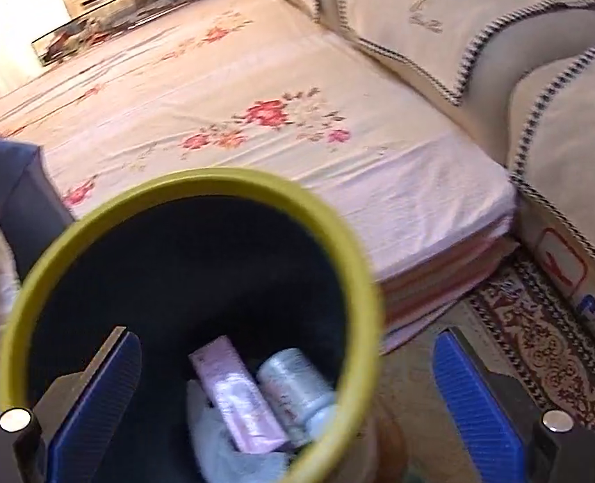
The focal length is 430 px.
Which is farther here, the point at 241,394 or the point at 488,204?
the point at 488,204

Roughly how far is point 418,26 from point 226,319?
0.823m

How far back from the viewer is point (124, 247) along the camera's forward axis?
0.293 metres

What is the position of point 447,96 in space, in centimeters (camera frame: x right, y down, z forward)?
(32.5, -30.9, 84.6)

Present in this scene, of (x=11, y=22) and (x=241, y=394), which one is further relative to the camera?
(x=11, y=22)

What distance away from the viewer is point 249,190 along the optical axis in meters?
0.268

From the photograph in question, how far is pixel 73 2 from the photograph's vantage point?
2059 millimetres

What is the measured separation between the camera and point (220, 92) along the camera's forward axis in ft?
4.239

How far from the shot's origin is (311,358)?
1.243ft

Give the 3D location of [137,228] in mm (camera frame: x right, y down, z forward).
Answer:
(-114, -8, 292)

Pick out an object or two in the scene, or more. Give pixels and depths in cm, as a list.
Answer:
- patterned rug (534, 344): 80.0 cm
- pink box (237, 399): 35.2 cm
- white bottle (292, 385): 36.2 cm
- crumpled tissue (234, 466): 32.7 cm

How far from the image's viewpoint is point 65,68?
1915 mm

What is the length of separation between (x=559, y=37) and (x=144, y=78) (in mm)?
1422

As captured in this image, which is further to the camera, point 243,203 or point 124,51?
point 124,51

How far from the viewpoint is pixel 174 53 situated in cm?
159.5

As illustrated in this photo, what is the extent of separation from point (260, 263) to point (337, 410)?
156 millimetres

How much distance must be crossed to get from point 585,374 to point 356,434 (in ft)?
2.741

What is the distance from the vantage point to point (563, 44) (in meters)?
0.665
